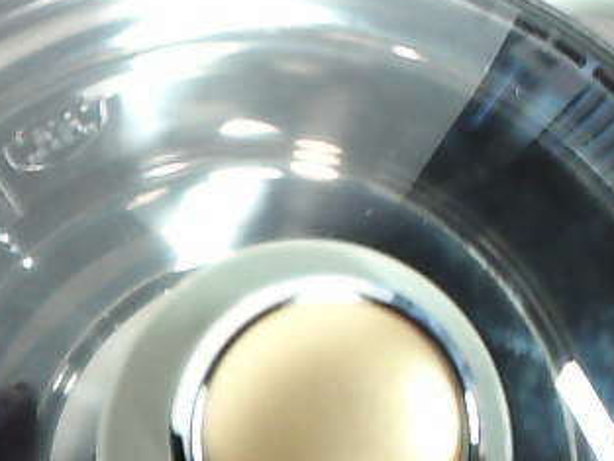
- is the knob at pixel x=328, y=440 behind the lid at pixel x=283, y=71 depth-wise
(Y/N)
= N
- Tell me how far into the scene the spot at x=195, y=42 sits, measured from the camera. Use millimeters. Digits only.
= 212
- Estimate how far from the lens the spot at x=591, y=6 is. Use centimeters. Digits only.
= 24.0
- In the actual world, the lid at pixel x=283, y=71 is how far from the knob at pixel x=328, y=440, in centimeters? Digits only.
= 11.8
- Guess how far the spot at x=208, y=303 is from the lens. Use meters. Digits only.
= 0.146
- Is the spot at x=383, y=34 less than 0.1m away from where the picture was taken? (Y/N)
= N
